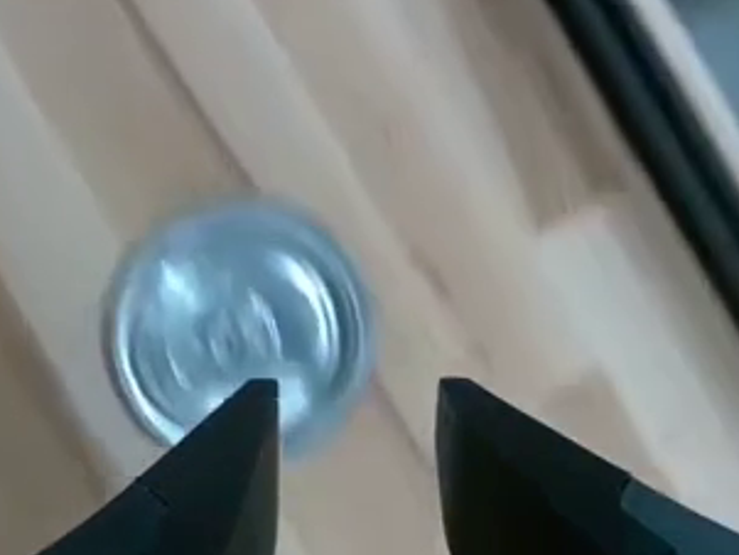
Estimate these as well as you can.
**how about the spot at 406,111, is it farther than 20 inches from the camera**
no

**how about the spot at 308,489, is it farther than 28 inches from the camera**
no

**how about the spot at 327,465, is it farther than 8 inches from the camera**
yes

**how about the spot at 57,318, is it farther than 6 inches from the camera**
yes

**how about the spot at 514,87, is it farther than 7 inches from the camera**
yes

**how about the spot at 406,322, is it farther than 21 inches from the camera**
no

